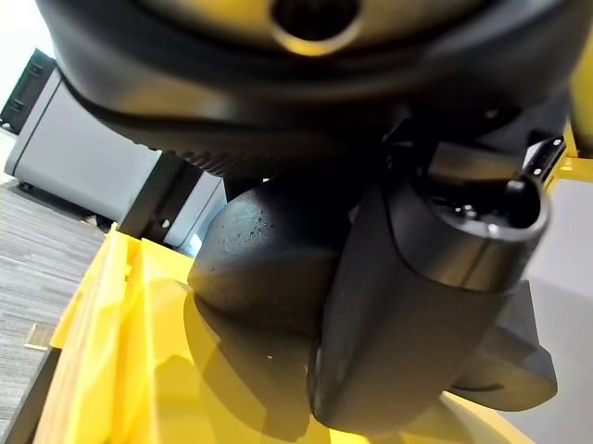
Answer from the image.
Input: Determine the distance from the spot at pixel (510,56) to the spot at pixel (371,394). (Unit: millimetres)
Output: 77 millimetres
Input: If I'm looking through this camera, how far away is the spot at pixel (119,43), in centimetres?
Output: 4.4 centimetres
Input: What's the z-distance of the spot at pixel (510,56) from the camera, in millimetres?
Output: 44 millimetres
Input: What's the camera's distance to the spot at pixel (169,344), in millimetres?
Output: 80 millimetres
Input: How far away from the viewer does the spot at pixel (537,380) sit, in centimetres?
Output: 9.6 centimetres
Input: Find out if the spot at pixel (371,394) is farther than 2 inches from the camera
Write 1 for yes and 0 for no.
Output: 1
